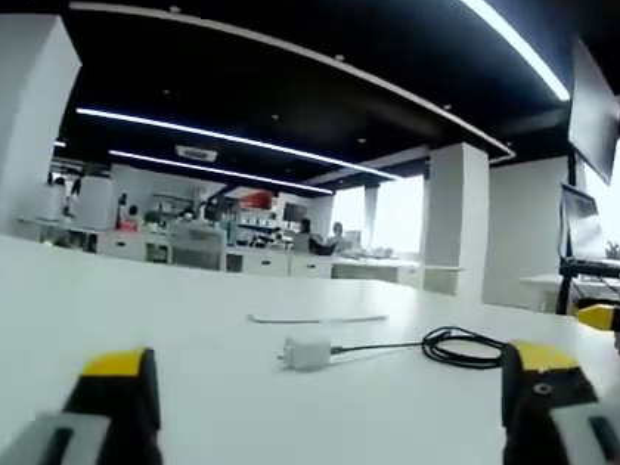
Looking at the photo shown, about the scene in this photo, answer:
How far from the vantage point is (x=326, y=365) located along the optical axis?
36.0 centimetres

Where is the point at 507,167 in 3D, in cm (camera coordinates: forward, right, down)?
(487.5, 366.9, -115.2)

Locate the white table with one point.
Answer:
(24, 312)

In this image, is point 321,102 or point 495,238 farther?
point 495,238

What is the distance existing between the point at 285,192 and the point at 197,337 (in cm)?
608.5

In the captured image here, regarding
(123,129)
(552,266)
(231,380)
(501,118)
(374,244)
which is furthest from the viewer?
(374,244)

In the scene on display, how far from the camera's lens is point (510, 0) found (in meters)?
1.507

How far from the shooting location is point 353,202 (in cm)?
652.4

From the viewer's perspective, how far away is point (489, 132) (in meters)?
3.911

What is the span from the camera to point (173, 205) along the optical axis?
583.6 cm

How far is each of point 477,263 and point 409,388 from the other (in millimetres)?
4670

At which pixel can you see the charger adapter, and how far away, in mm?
(307,355), 342 mm

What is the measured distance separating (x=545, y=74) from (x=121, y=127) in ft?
20.625

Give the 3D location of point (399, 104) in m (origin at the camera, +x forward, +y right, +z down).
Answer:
(3.621, 1.136, -1.630)

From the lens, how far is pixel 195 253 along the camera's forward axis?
211.2 cm

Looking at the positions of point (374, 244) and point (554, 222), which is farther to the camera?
point (374, 244)

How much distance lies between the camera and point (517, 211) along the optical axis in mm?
4606

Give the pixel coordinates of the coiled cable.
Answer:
(467,346)

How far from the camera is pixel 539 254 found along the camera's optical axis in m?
4.098

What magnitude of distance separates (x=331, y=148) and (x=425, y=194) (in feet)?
6.616
